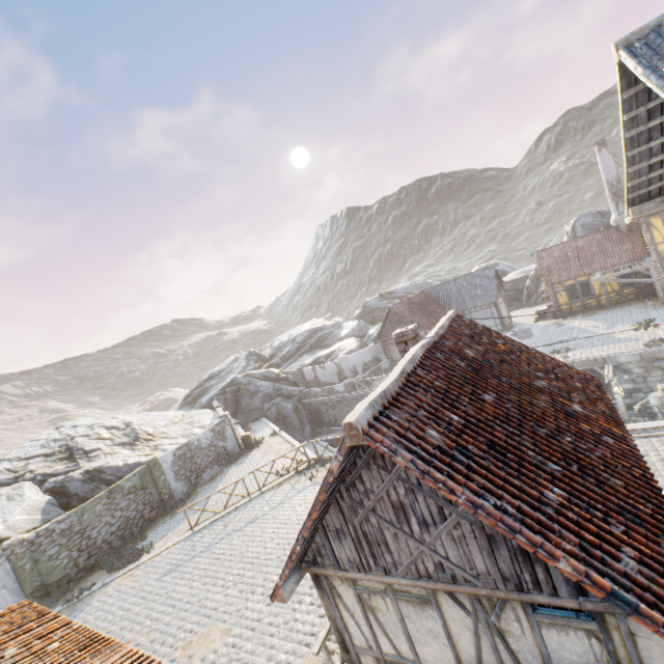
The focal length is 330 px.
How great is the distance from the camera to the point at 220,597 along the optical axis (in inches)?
432

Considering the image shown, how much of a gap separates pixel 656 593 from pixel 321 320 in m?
47.9

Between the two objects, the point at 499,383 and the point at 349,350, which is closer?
the point at 499,383

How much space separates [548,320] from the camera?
1125 inches

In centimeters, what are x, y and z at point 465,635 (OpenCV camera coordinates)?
(213, 485, 530)

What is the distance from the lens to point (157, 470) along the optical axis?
1959cm

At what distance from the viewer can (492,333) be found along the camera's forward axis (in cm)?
1000

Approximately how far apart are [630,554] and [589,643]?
1.70 meters

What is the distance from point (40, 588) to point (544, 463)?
816 inches

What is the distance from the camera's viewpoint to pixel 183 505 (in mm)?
19453

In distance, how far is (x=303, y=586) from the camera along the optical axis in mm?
10078

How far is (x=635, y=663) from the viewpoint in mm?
4137

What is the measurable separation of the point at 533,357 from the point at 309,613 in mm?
9325

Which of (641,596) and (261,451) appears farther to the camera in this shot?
(261,451)

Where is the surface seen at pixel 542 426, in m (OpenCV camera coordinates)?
(3.67, 1.66, 5.80)

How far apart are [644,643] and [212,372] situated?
142 feet

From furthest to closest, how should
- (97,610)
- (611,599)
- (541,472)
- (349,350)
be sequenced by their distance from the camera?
(349,350) → (97,610) → (541,472) → (611,599)

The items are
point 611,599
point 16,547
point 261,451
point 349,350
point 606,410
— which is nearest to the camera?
point 611,599

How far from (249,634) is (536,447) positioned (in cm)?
939

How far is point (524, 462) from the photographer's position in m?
4.79

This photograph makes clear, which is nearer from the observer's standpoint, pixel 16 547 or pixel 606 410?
pixel 606 410

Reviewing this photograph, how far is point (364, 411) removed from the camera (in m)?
4.45

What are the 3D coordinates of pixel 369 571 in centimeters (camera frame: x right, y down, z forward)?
(64, 405, 562)
